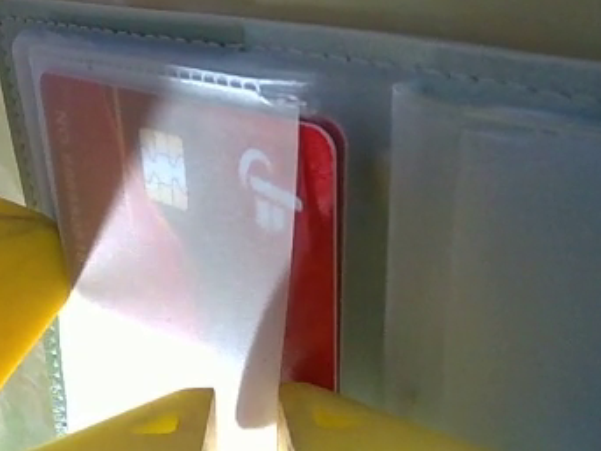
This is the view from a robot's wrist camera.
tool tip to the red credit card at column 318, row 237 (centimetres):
3
